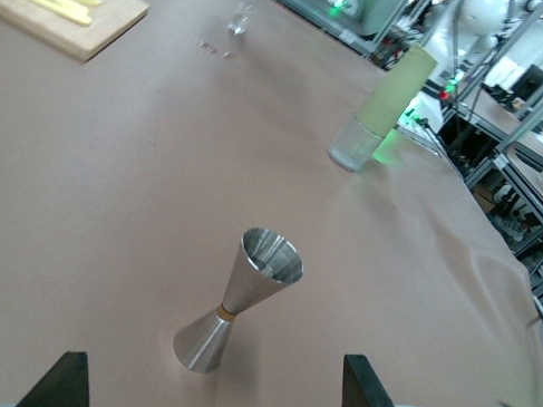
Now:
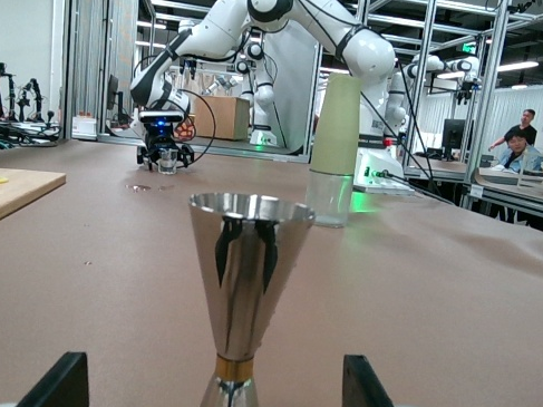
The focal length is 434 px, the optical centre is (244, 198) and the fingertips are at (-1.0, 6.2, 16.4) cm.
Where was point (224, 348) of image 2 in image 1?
[227, 298]
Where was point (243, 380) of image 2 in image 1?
[228, 321]
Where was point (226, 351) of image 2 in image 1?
[230, 304]
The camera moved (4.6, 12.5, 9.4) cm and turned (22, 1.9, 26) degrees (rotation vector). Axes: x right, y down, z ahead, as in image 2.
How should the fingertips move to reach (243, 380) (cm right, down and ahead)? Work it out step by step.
Same point in image 1: (228, 321)
Lens distortion: small
With the camera's turn undone = (228, 321) rotated by (-22, -1.9, -26) degrees = (319, 525)
Shift in y = 525 - 380 = 145 px
Pixels from centre = 525 - 198 = 327 px
Depth = (focal length × move down - pixels from centre × move ahead) / shift = (434 × 12.5 - 327 × 9.4) / 145 = (5425 - 3073.8) / 145 = 2351.2 / 145 = 16.2 cm
Right of the camera = (x - centre x) × depth / focal length = (243 - 244) × 16.2 / 434 = 0.0 cm
Down from the camera = (y - centre y) × depth / focal length = (380 - 198) × 16.2 / 434 = 6.8 cm
Offset = (right, down, depth) - fingertips = (0.0, 6.8, 16.2) - (-1.0, 6.2, 16.4) = (1.0, 0.6, -0.2) cm
If I closed now, would that point be between the fingertips? yes
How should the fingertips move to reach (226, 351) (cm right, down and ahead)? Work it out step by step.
Same point in image 1: (230, 304)
Lens distortion: small
With the camera's turn undone = (230, 304) rotated by (-22, -1.9, -26) degrees = (311, 501)
Shift in y = 501 - 351 = 150 px
Pixels from centre = 501 - 198 = 303 px
Depth = (focal length × move down - pixels from centre × move ahead) / shift = (434 × 12.5 - 303 × 9.4) / 150 = (5425 - 2848.2) / 150 = 2576.8 / 150 = 17.2 cm
Right of the camera = (x - centre x) × depth / focal length = (226 - 244) × 17.2 / 434 = -0.7 cm
Down from the camera = (y - centre y) × depth / focal length = (351 - 198) × 17.2 / 434 = 6.1 cm
Offset = (right, down, depth) - fingertips = (-0.7, 6.1, 17.2) - (-1.0, 6.2, 16.4) = (0.3, -0.1, 0.8) cm
If I closed now, would that point be between the fingertips? maybe
